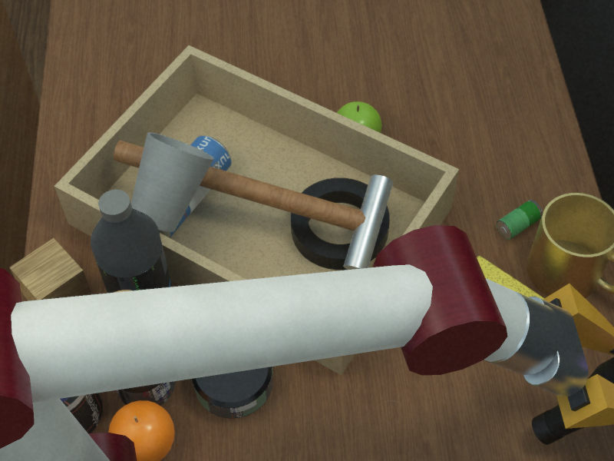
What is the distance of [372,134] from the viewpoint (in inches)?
44.55

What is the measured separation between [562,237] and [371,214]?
23.2cm

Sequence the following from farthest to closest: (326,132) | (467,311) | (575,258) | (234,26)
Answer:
(234,26) → (326,132) → (575,258) → (467,311)

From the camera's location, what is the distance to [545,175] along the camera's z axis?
118.9 centimetres

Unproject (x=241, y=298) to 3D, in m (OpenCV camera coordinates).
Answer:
(-0.044, 0.046, 0.649)

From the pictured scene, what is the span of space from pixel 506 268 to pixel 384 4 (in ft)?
1.494

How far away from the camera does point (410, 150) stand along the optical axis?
1.117 m

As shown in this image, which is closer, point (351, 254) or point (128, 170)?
point (351, 254)

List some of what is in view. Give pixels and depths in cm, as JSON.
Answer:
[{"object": "cup", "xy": [168, 179], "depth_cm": 102.7}, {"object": "cube", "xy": [50, 274], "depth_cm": 104.9}]

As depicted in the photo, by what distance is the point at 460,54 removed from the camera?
130.7cm

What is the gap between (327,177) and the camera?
1188 mm

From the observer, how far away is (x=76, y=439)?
0.686m

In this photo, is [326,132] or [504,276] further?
[326,132]

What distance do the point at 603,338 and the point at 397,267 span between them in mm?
276

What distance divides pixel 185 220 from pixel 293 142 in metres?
0.175

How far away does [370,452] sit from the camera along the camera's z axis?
99.1 centimetres

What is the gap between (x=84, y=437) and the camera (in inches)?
27.67

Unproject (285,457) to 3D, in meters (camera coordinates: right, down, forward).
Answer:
(-0.022, 0.232, 0.989)
